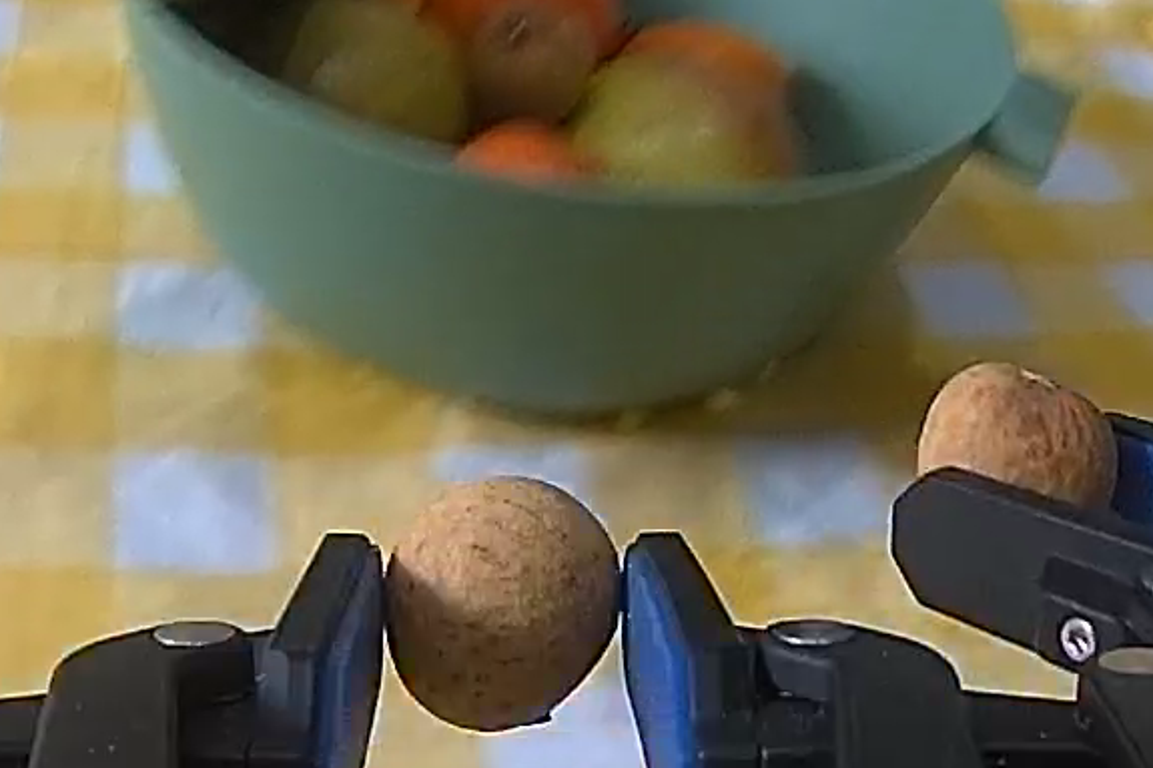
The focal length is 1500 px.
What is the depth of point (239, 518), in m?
0.272
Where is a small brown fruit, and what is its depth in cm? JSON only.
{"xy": [506, 574], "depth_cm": 14.3}
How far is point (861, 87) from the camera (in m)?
0.361
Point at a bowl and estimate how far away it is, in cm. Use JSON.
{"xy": [506, 293], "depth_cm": 25.6}
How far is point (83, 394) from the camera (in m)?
0.289
